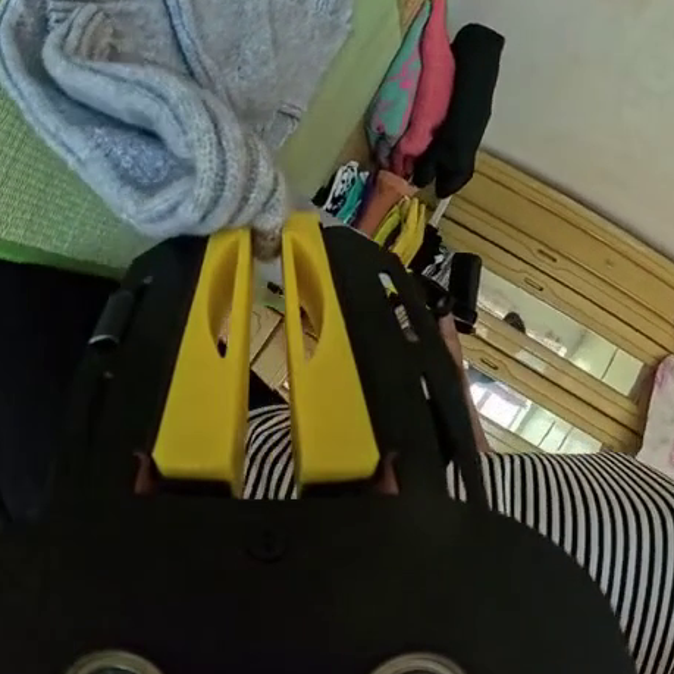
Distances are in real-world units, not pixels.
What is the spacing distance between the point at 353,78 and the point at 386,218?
31.9cm

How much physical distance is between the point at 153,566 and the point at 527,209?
188.0 cm

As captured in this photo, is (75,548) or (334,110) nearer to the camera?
(75,548)

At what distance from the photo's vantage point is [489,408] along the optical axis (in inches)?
71.62

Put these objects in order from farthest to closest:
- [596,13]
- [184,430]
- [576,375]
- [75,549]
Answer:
[576,375]
[596,13]
[184,430]
[75,549]

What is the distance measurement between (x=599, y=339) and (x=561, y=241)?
1.540 ft

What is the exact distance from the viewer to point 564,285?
1641 mm

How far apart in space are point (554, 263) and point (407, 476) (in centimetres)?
183.9

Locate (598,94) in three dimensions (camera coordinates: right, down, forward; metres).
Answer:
(0.802, -0.637, 0.944)

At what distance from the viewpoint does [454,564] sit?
0.186ft

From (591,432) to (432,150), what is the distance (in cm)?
151.4

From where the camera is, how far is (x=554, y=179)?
63.20 inches

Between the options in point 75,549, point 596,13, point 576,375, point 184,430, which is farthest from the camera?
point 576,375

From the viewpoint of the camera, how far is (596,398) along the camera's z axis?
1687 millimetres

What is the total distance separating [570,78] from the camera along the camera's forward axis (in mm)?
947

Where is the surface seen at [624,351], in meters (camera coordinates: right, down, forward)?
(1.275, 0.132, 1.635)

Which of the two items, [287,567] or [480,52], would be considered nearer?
[287,567]

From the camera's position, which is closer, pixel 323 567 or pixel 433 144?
pixel 323 567

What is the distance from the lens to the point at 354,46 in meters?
0.608

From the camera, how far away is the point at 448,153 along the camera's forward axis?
856 mm

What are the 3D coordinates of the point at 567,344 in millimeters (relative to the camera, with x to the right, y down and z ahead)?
(1011, 75, 1706)

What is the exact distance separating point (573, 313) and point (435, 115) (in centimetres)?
120.6

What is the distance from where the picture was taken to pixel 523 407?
5.860 ft
